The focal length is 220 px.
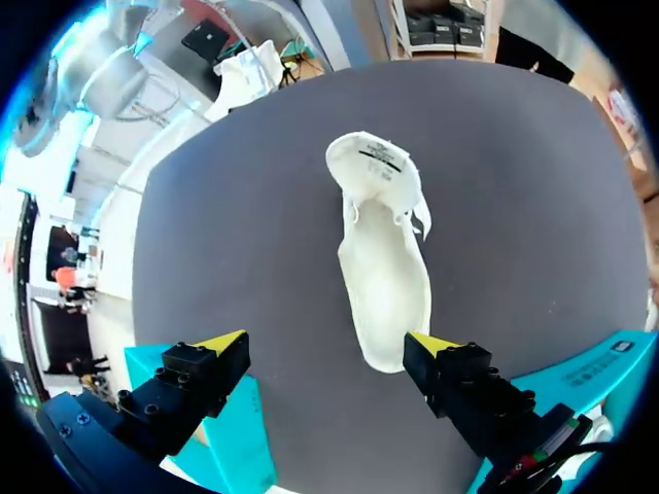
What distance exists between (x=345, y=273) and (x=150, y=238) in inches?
27.01

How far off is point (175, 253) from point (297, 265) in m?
0.366

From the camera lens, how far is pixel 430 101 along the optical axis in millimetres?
293

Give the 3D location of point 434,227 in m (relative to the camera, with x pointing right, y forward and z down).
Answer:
(0.144, 0.268, -0.033)

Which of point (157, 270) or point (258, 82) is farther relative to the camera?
point (258, 82)

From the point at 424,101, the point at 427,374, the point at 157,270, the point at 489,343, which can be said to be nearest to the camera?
the point at 427,374

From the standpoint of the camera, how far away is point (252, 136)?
422 mm

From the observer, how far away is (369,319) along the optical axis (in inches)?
7.70

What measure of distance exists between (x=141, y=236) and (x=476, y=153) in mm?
966

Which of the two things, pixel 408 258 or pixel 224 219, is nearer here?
pixel 408 258

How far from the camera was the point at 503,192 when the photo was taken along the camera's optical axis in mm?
235

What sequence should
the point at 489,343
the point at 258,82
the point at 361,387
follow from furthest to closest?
the point at 258,82 → the point at 361,387 → the point at 489,343

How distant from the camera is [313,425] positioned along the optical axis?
0.277 metres

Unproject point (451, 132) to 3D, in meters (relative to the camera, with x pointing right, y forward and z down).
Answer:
(0.203, 0.274, -0.196)

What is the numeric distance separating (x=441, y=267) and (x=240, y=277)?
0.324 metres

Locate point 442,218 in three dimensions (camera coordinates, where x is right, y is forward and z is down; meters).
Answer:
(0.156, 0.265, -0.046)

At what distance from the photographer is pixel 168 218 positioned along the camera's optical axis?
504 mm

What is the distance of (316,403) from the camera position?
0.283 meters

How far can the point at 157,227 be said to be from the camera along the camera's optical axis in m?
0.528

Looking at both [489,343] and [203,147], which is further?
[203,147]

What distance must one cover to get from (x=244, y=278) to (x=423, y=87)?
1.629 feet

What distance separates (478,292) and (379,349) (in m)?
0.165

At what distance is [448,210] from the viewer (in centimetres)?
26.4
